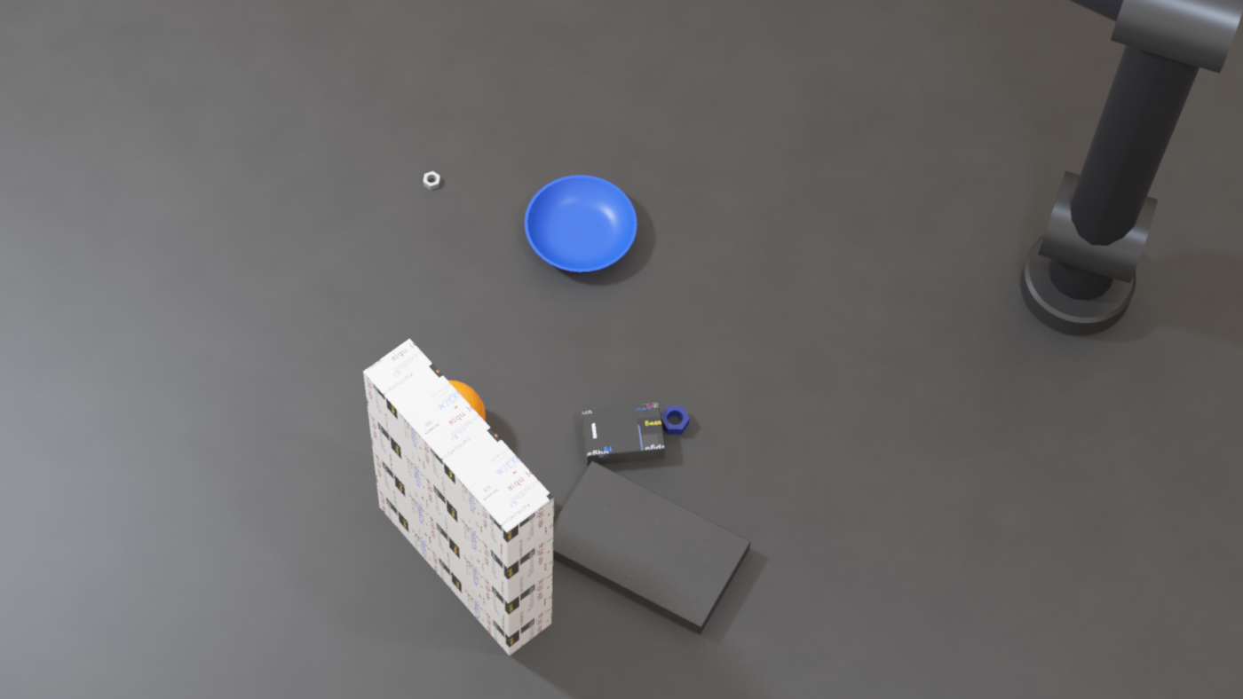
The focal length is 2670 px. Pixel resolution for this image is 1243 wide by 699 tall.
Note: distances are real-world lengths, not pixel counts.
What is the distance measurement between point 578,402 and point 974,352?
1.362ft

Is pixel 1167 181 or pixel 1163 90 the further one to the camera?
pixel 1167 181

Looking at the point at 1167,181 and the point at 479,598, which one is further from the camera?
the point at 1167,181

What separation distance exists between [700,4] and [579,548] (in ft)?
2.237

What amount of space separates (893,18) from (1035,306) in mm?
397

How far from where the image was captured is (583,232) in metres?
2.817

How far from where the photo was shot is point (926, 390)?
108.08 inches

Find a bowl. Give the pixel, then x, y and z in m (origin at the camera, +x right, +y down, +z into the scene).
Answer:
[581,223], at (-0.043, -0.134, 2.822)

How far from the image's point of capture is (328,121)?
287.7 centimetres

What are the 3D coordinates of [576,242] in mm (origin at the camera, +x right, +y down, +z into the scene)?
(-47, -113, 2811)

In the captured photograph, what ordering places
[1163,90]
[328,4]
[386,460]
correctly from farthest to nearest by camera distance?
[328,4]
[386,460]
[1163,90]

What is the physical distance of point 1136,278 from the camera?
277.9 centimetres

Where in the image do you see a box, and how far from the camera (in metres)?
[461, 496], 2.387 metres

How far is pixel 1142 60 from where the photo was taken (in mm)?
2318

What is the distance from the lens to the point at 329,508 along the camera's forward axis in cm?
266.3

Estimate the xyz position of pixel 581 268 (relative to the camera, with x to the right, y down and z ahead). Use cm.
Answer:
(-4.2, -8.5, 278.2)

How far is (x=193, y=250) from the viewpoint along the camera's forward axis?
279.7cm

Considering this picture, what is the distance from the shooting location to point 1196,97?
2925 millimetres

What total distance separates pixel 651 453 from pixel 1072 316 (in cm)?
46.1
